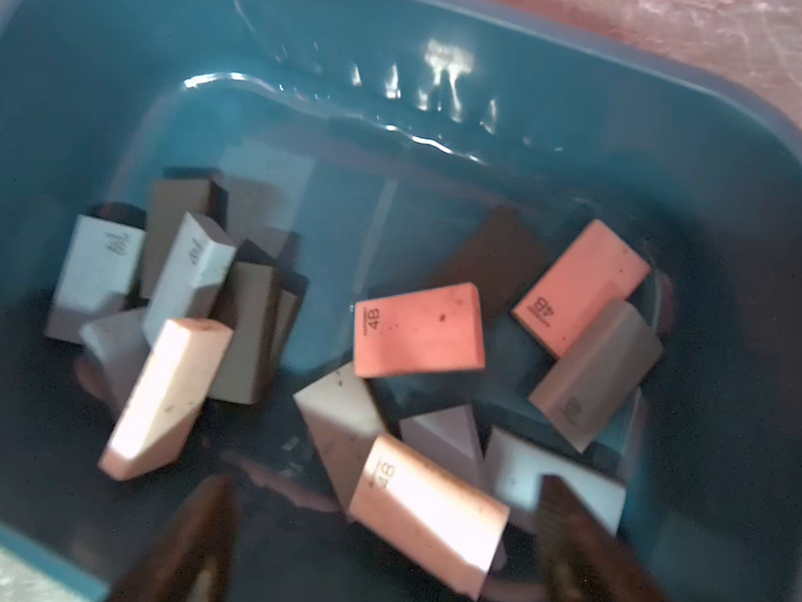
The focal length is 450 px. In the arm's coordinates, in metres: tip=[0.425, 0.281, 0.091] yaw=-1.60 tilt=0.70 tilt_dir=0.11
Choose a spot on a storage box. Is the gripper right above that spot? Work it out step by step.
Storage box: at (26, 84)
Going straight down, the gripper lands at: (404, 457)
Error right in the picture: about -0.120 m
Error up in the picture: about 0.108 m
Picture right, in the arm's axes = (cos(yaw), sin(yaw)) = (cos(-1.60), sin(-1.60)) = (-0.029, -1.000)
Picture up, in the arm's axes = (-sin(yaw), cos(yaw)) = (1.000, -0.029)
Move = error right * picture right + error up * picture up = -0.120 * (-0.029, -1.000) + 0.108 * (1.000, -0.029) = (0.111, 0.117) m
Target = tip + move = (0.425, 0.281) + (0.111, 0.117) = (0.536, 0.398) m
Length of the move = sqrt(0.111^2 + 0.117^2) = 0.161 m
Lined up (within 0.02 m)? 0.161 >= 0.02, so no
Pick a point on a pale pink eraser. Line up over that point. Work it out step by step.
Pale pink eraser: at (428, 515)
Going straight down, the gripper lands at: (404, 457)
Error right in the picture: about 0.007 m
Error up in the picture: about -0.015 m
Picture right, in the arm's axes = (cos(yaw), sin(yaw)) = (cos(-1.60), sin(-1.60)) = (-0.029, -1.000)
Picture up, in the arm's axes = (-sin(yaw), cos(yaw)) = (1.000, -0.029)
Move = error right * picture right + error up * picture up = 0.007 * (-0.029, -1.000) + (-0.015) * (1.000, -0.029) = (-0.015, -0.007) m
Target = tip + move = (0.425, 0.281) + (-0.015, -0.007) = (0.410, 0.274) m
Length of the move = sqrt((-0.015)^2 + (-0.007)^2) = 0.017 m
Lined up before the move (within 0.02 m)? 0.017 < 0.02, so yes
